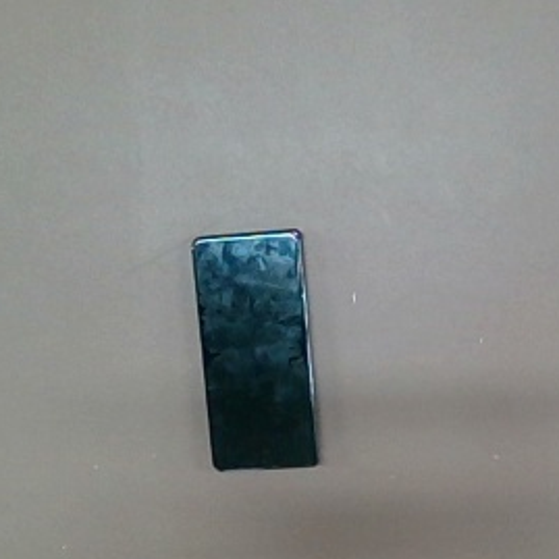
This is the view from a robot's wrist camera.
**What's the grasp width for the phone near 246,275 in centimetres?**
approximately 7.0 cm

**Guess the length of the phone near 246,275. Answer in centimetres.**
approximately 15.7 cm

